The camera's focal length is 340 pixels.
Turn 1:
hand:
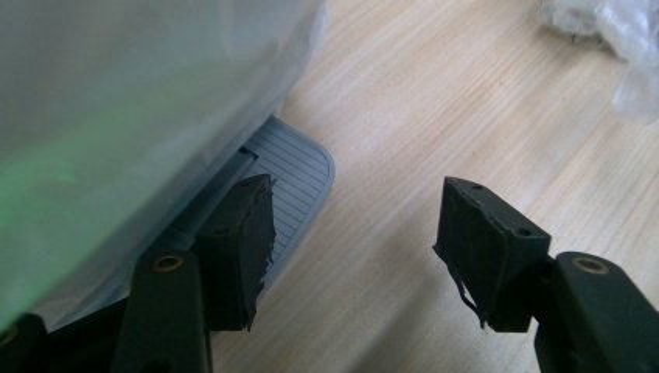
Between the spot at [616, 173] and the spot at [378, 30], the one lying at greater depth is the spot at [378, 30].
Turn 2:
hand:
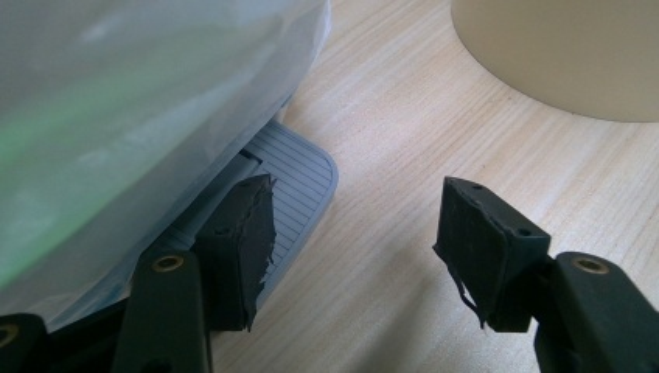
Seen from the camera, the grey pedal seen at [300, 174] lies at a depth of 12.5 cm.
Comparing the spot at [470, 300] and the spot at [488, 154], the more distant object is the spot at [488, 154].
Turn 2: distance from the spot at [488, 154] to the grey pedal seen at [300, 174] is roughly 7.9 cm
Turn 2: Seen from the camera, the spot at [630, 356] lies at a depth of 4.6 cm.
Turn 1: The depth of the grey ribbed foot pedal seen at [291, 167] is 12.7 cm.
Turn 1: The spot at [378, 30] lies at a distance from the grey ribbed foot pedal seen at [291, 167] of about 9.8 cm.
